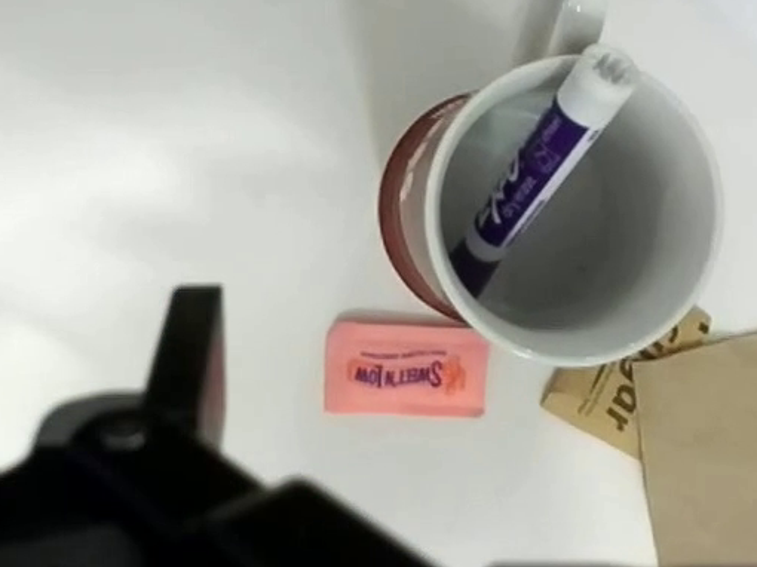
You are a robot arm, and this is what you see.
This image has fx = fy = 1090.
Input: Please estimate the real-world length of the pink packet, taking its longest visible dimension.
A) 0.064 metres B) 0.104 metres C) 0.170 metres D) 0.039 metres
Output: A
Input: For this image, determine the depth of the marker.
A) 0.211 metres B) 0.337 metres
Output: B
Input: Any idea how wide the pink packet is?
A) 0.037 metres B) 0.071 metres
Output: A
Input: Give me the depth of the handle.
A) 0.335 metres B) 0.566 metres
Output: A
